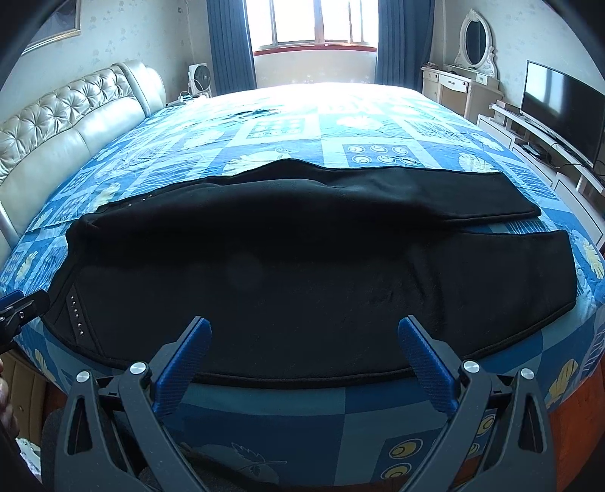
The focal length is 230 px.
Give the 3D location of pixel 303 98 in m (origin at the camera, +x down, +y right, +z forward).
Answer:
(-0.656, -0.006, 0.824)

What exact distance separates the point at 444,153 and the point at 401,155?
125 millimetres

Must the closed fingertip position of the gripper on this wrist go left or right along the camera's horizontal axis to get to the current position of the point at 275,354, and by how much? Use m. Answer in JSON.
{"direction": "left", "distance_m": 0.023}

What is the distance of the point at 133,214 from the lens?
24.4 centimetres

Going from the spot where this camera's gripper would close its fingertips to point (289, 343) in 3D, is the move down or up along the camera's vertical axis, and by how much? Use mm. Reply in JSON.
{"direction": "down", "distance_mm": 31}

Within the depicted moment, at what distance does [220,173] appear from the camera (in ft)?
1.22

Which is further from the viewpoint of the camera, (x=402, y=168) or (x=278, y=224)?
(x=402, y=168)

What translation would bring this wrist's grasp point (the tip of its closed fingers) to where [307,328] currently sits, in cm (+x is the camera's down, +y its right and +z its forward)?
(2.1, 0.2, 4.4)

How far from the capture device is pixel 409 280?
19.5cm

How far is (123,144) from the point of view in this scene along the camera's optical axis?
788 mm

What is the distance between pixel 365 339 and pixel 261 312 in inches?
3.36

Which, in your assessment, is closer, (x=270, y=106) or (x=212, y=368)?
(x=212, y=368)

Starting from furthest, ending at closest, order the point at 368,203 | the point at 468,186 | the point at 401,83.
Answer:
the point at 401,83 > the point at 468,186 > the point at 368,203

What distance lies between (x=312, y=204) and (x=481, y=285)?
198 millimetres

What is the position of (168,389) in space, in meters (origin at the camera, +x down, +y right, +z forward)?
(0.049, -0.049, 0.063)

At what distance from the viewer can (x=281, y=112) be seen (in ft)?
2.19

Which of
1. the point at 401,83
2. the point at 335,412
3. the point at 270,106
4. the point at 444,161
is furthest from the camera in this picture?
the point at 401,83

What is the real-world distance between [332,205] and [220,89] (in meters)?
3.04

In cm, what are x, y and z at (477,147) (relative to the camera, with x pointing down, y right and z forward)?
(-29.3, 47.6, 45.7)

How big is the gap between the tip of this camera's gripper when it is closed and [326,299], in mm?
63

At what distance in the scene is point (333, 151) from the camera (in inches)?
15.85

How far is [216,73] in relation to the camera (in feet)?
6.82

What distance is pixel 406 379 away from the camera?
0.14 meters

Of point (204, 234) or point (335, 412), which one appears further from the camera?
point (204, 234)

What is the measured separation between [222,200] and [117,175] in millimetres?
552

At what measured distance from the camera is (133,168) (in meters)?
0.50

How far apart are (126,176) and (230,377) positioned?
60.7 centimetres
